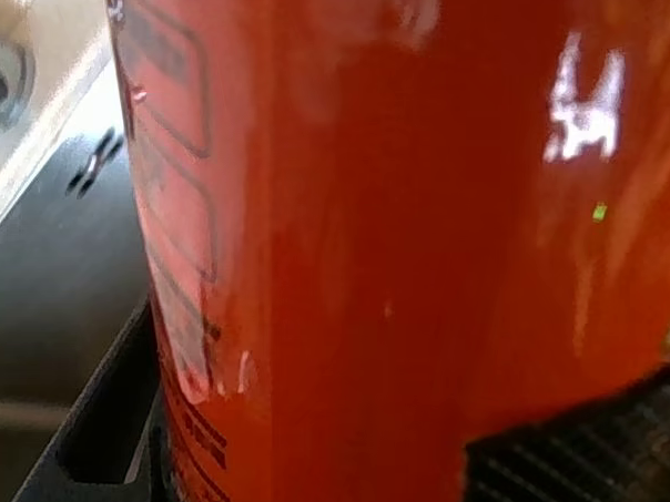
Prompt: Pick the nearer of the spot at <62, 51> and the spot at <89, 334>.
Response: the spot at <62, 51>

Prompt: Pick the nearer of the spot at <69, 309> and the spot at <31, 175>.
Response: the spot at <31, 175>

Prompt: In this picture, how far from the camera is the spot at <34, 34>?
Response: 43.7 centimetres

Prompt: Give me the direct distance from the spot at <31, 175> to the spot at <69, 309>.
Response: 11.6 centimetres

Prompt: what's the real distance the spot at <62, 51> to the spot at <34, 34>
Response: 2.9 centimetres

